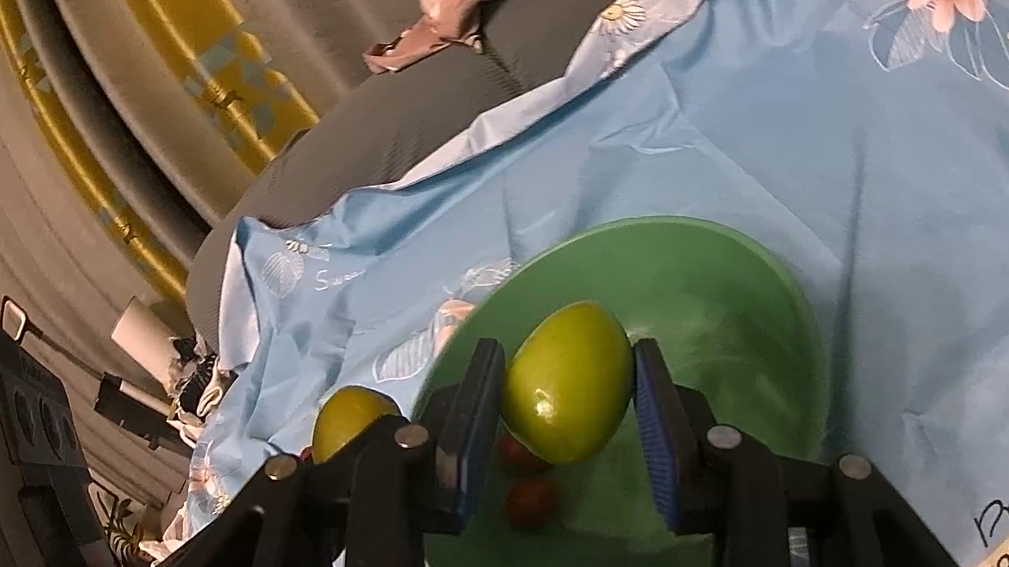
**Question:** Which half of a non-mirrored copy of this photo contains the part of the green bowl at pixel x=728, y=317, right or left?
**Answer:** right

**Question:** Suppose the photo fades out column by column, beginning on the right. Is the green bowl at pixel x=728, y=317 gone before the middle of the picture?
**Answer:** yes

